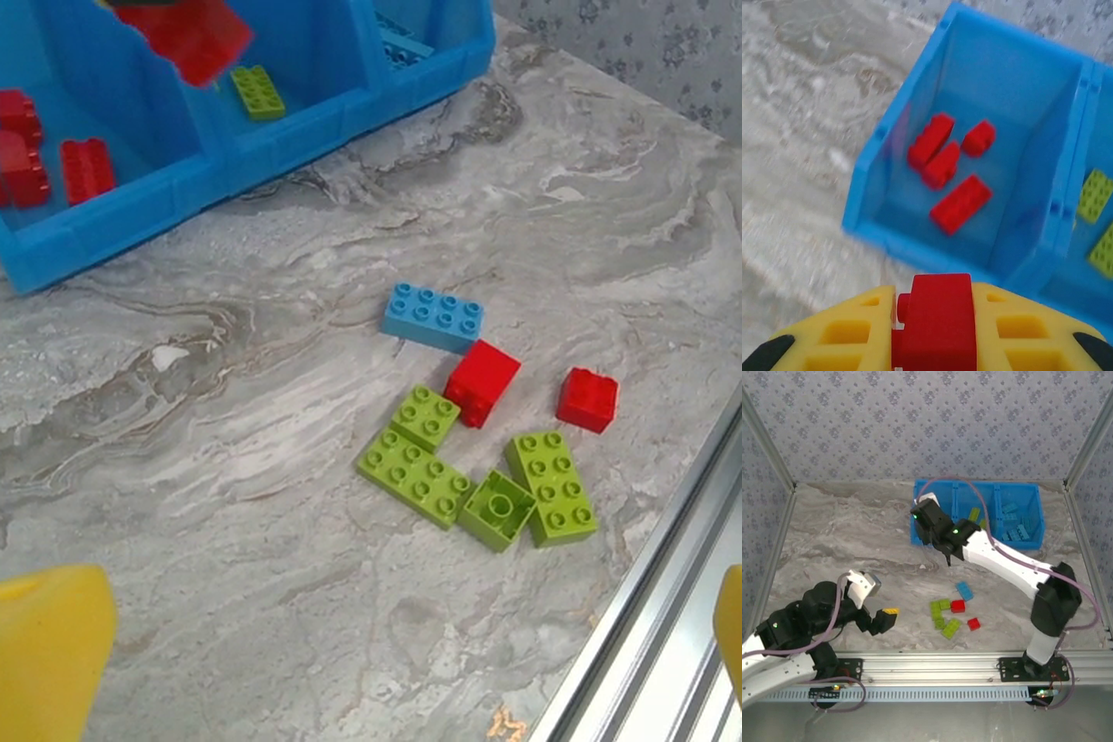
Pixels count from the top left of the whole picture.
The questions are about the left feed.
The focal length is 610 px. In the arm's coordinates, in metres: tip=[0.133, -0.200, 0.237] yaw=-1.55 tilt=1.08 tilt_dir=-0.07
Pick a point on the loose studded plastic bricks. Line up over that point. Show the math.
Loose studded plastic bricks: pixel (497, 511)
Going straight down, the gripper lands at: (335, 739)
Error right in the image ~ 0.082 m
Error up in the image ~ 0.112 m
Image right, in the arm's axes = (cos(yaw), sin(yaw)) = (cos(-1.55), sin(-1.55)) = (0.021, -1.000)
Image up, in the arm's axes = (-sin(yaw), cos(yaw)) = (1.000, 0.021)
Move = error right * image right + error up * image up = 0.082 * (0.021, -1.000) + 0.112 * (1.000, 0.021) = (0.114, -0.080) m
New position = tip + move = (0.133, -0.200) + (0.114, -0.080) = (0.247, -0.280) m
Length of the move = sqrt(0.114**2 + (-0.080)**2) = 0.139 m
Lined up to begin with (within 0.02 m)? 0.139 >= 0.02, so no
